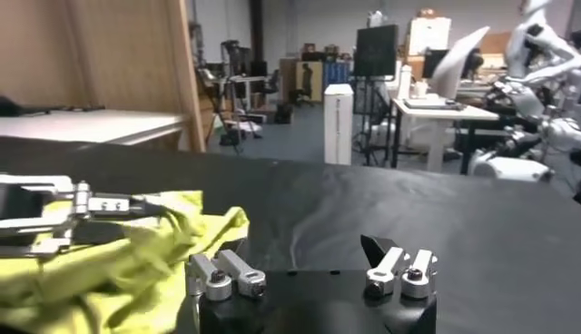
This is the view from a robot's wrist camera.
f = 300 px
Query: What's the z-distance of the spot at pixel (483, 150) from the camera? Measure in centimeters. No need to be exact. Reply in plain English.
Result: From the lens, the spot at pixel (483, 150) is about 267 cm away.
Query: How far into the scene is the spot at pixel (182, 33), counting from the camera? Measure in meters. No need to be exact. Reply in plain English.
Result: The z-distance from the camera to the spot at pixel (182, 33) is 1.20 m.
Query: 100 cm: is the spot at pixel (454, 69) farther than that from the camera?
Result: Yes
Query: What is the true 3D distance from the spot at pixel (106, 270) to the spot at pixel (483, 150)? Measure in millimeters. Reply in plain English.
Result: The spot at pixel (483, 150) lies at a distance from the spot at pixel (106, 270) of about 3073 mm.
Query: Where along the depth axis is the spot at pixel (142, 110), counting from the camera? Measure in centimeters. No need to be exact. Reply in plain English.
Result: In camera coordinates, the spot at pixel (142, 110) has a depth of 168 cm.
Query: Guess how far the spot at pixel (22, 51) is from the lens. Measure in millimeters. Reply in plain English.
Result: The distance between the lens and the spot at pixel (22, 51) is 1776 mm.
